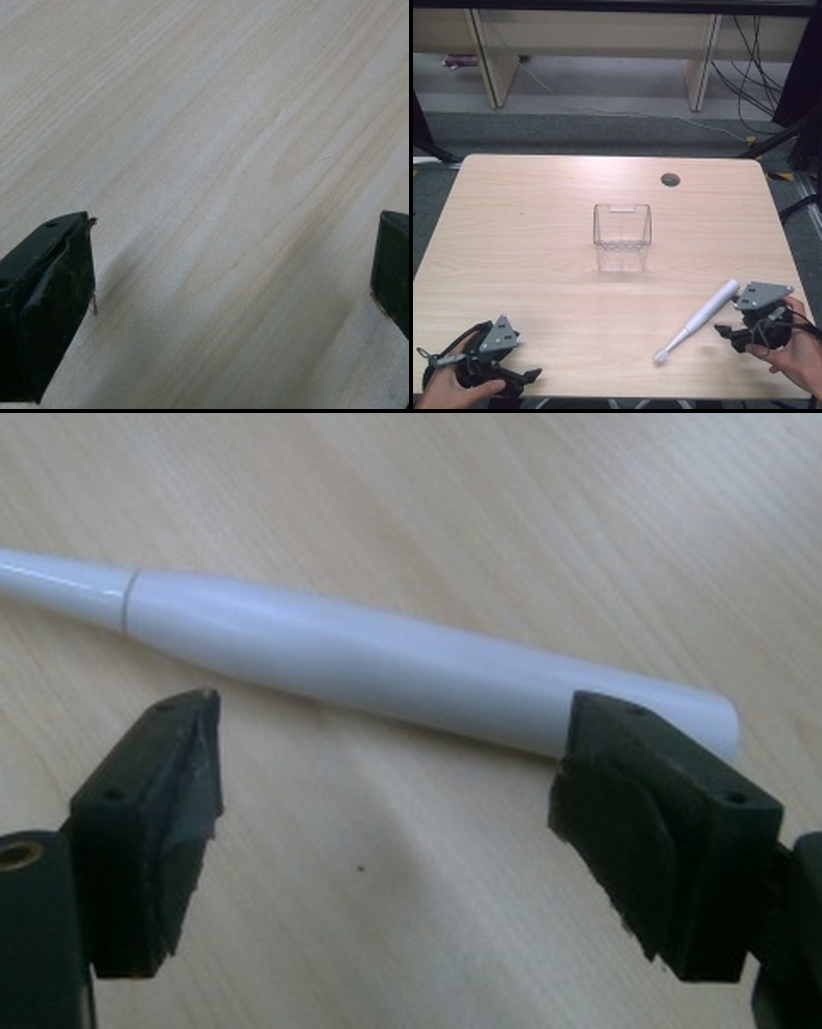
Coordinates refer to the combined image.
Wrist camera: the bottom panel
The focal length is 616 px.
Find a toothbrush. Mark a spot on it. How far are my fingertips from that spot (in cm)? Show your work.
Where the fingertips would meet: pixel (384, 725), depth ≈ 11.2 cm
Toothbrush: pixel (303, 641), depth ≈ 14.7 cm
Ahead = object depth - fingertip depth = 14.7 - 11.2 = 3.5 cm
Right of the fingertips ≈ -1.6 cm
Down from the fingertips ≈ -1.8 cm
Total distance = √(ahead² + right² + down²) = √(3.5² + (-1.6)² + (-1.8)²) = 4.2 cm
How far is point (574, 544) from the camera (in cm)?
19.4
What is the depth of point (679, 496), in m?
0.209
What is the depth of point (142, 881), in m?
0.067
